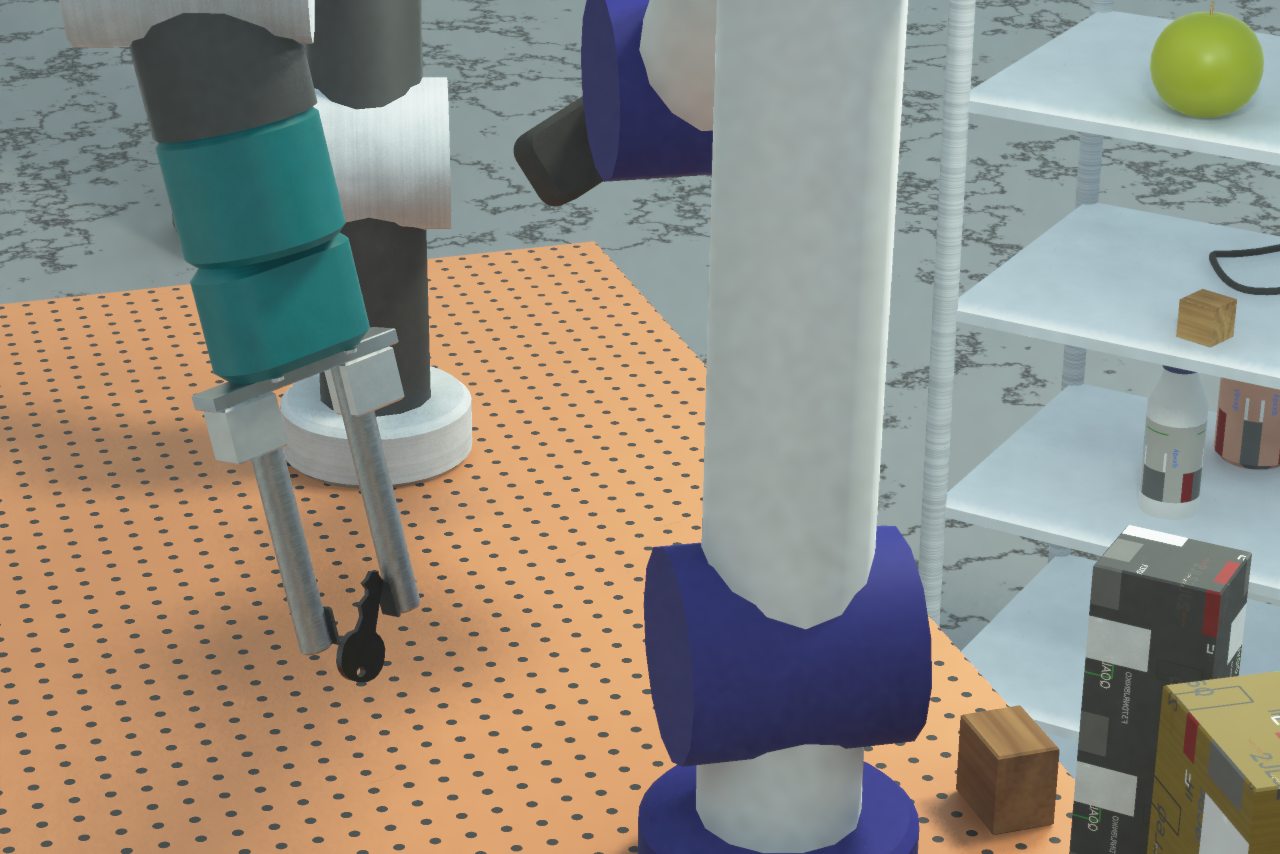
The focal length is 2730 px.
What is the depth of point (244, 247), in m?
0.99
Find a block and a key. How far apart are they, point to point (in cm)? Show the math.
Block: pixel (1007, 769), depth ≈ 115.8 cm
Key: pixel (364, 637), depth ≈ 106.3 cm
Difference across the image ≈ 27.0 cm
Depth difference = 115.8 − 106.3 = 9.5 cm
Distance = √(difference across the image² + depth difference²) = √(27.0² + 9.5²) = 28.6 cm
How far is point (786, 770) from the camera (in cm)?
107.8
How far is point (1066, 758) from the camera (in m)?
2.55
